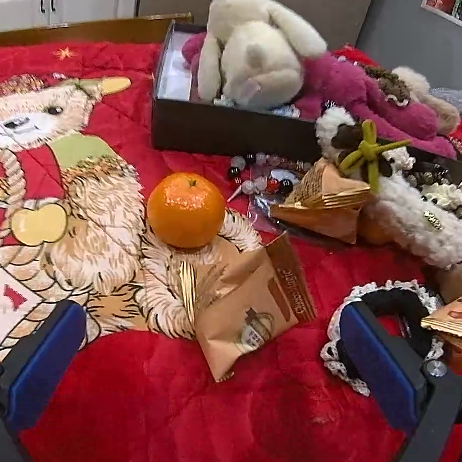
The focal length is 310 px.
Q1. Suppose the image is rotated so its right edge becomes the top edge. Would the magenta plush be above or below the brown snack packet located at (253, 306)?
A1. above

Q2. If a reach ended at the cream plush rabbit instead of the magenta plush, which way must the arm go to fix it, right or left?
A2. right

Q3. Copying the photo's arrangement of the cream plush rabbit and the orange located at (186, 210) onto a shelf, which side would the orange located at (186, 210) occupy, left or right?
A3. left

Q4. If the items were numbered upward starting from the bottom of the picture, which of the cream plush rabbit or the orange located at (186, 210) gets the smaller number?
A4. the orange

